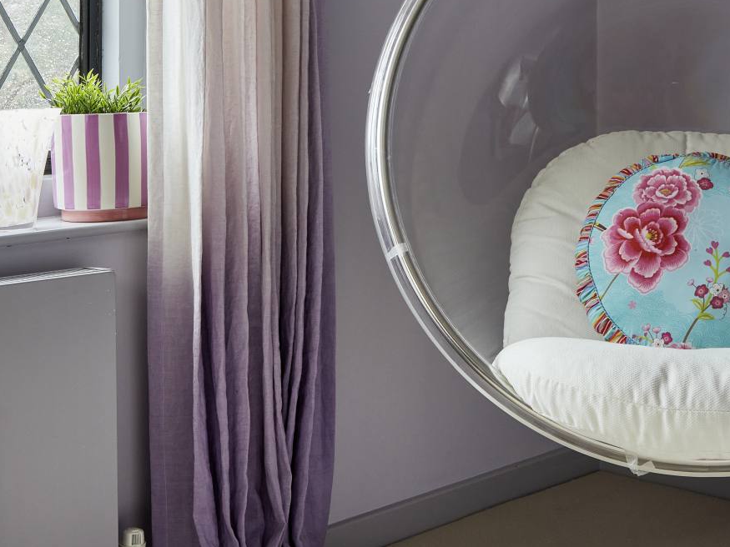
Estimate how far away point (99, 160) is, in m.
2.521
